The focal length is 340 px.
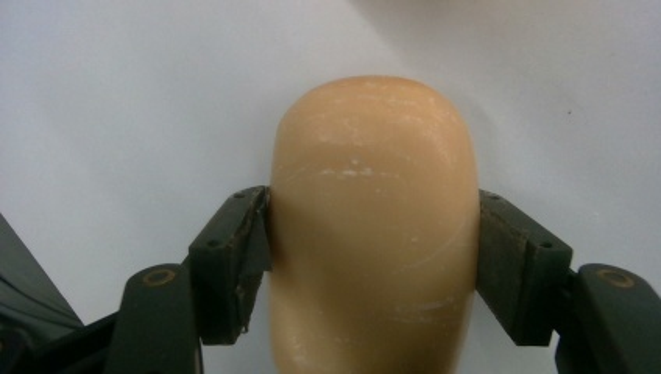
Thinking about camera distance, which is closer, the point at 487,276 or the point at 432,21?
the point at 487,276

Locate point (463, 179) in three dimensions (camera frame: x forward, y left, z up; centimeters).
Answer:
(8.2, -3.2, 0.2)

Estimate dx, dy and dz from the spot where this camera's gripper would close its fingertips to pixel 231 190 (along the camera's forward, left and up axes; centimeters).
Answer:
(0.8, 4.4, 0.5)

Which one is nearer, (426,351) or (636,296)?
(636,296)

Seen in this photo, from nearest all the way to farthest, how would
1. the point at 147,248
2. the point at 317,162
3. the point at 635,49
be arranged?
the point at 317,162
the point at 635,49
the point at 147,248

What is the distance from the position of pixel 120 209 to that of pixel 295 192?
3.23 inches

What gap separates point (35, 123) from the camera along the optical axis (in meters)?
0.129

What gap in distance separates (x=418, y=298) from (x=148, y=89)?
0.115m

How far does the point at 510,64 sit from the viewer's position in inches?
4.19

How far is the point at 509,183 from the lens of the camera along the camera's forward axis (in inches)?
4.26

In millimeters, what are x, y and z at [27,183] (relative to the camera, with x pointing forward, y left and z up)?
(131, 118, 1)

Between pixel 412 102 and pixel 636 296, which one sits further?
pixel 412 102

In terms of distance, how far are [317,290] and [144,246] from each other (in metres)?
0.079

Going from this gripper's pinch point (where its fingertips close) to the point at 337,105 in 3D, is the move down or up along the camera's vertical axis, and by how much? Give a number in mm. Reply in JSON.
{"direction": "up", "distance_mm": 26}

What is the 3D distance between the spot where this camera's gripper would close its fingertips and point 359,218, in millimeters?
33

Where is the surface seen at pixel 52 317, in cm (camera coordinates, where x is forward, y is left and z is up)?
(13.2, 10.9, -5.1)

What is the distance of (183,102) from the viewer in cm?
12.1

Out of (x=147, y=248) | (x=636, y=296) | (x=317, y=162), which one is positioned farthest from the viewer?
(x=147, y=248)

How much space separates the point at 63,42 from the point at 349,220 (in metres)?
0.130

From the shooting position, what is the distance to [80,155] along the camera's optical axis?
0.127 m

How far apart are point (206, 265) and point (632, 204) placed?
0.124 m

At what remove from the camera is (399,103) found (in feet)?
0.266

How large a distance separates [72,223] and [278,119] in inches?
3.55

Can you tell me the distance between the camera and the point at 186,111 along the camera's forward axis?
0.121 metres

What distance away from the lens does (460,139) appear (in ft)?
0.274

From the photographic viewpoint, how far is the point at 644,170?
103mm

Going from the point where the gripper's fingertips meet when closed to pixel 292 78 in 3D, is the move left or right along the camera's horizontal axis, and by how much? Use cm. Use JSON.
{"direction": "left", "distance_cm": 2.2}
